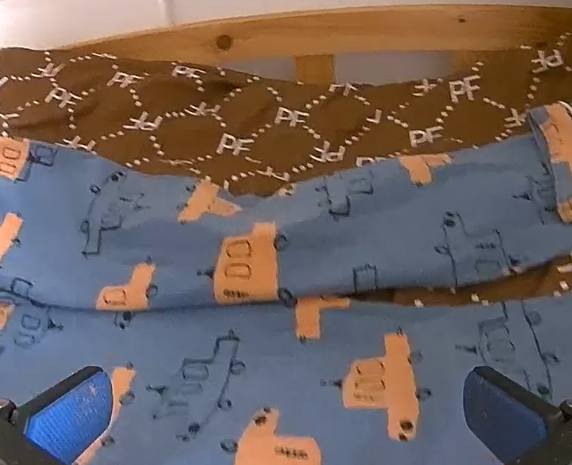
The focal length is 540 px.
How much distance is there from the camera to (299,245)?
0.38 meters

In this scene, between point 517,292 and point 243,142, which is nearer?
point 517,292

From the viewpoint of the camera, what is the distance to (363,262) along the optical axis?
36.4cm

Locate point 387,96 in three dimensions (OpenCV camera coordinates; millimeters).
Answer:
(114, -152, 587)

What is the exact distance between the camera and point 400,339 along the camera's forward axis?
335 millimetres

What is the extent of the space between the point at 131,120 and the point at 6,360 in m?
0.30

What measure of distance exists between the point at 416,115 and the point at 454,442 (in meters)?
0.39

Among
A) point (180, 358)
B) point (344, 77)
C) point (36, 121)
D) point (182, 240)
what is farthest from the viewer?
point (344, 77)

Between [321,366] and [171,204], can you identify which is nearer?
[321,366]

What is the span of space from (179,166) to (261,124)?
11.8 cm

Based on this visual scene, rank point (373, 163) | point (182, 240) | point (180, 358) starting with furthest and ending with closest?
1. point (373, 163)
2. point (182, 240)
3. point (180, 358)

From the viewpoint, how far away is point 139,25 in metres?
0.70

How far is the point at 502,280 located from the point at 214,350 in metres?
0.20

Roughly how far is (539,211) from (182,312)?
0.27 m

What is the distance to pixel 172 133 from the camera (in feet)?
1.82

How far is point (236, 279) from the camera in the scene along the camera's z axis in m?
0.36

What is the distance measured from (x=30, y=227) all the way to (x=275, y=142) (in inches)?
10.42

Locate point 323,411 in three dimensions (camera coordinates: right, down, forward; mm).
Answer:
(20, 96, 277)

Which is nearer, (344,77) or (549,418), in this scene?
(549,418)

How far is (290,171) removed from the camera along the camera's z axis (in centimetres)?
52.9

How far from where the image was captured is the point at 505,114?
0.51 metres

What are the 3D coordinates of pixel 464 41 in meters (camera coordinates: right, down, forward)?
(0.210, -0.225, 0.585)

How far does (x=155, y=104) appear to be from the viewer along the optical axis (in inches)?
22.41
